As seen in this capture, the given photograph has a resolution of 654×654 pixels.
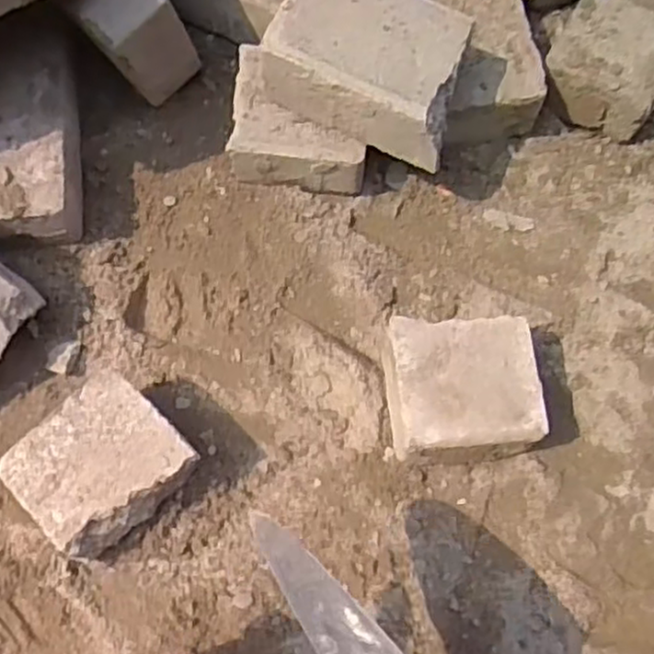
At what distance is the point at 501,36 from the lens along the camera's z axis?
2.090 feet

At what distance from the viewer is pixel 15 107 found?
611 mm

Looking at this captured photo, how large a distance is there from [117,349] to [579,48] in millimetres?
475

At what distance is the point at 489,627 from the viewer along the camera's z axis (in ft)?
1.699

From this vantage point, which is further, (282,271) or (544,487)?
(282,271)

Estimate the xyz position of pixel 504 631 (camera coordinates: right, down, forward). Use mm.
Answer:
(127, 218, 516)

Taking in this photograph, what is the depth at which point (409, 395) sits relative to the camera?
0.527 m

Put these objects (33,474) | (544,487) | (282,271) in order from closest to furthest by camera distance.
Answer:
(33,474)
(544,487)
(282,271)

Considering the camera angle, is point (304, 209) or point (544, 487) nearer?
point (544, 487)

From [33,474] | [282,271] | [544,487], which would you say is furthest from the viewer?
[282,271]

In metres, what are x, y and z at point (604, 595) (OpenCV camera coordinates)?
(0.202, 0.195, 0.524)

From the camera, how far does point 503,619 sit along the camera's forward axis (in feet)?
1.702

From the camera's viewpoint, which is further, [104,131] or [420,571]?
[104,131]

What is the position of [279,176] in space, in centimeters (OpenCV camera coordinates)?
(-4.2, -13.2, 65.0)

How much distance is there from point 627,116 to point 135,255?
1.464 feet

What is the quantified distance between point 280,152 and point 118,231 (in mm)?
158

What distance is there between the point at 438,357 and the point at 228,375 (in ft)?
0.555

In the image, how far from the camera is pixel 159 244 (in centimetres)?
63.4

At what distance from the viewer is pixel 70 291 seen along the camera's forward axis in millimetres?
609

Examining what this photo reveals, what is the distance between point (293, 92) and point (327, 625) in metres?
0.397

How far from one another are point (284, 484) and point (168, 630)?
132 mm

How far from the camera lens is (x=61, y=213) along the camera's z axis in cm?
59.4

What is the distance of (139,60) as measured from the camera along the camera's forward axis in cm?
61.2
